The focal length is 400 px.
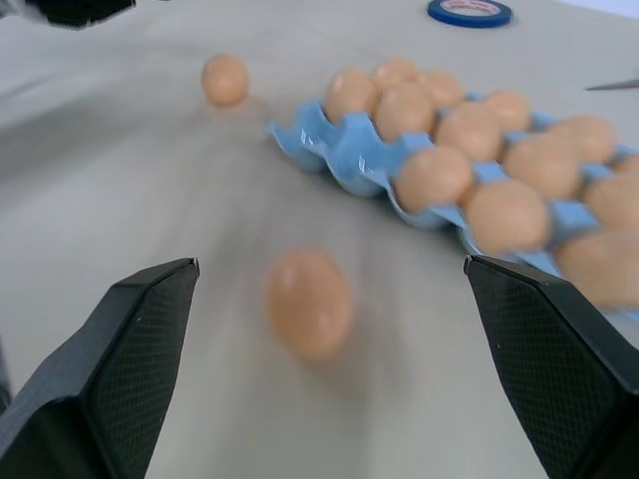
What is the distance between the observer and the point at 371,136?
27.3 cm

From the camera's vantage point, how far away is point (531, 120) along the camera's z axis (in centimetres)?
25.9

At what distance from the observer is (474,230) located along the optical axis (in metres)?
0.211

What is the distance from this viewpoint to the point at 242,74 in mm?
345

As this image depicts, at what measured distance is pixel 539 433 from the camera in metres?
0.071

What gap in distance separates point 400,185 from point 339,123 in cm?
8.4

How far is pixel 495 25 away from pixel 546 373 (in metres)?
0.626

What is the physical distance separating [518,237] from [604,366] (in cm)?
15.9

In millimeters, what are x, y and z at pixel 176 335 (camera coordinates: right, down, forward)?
(-30, 21, 87)

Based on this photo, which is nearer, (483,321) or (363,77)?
(483,321)

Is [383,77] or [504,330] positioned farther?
[383,77]

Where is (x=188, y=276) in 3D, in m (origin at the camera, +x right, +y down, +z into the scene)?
(-0.031, 0.009, 0.099)

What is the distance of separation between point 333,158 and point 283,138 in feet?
0.133

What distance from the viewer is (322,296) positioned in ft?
0.518

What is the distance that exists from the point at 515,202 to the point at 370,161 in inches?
3.74

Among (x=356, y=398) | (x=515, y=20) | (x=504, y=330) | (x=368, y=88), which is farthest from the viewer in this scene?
(x=515, y=20)

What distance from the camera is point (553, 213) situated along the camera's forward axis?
0.666 ft

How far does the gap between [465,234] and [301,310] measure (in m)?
0.113

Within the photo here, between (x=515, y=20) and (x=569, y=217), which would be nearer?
(x=569, y=217)

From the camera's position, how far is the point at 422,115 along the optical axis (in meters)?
0.268

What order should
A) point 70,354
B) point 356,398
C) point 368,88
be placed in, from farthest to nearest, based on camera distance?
point 368,88 → point 356,398 → point 70,354

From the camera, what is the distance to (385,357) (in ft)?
0.572

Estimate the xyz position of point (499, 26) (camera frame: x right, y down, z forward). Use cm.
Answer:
(26.8, -30.6, 55.9)
